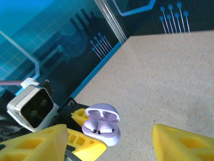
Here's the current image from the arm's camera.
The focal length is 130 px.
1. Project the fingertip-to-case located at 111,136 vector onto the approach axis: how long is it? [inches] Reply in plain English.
The forward distance from the fingertips along the approach axis to the case located at 111,136 is 1.5 inches.
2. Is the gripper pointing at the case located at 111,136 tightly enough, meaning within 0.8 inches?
No.
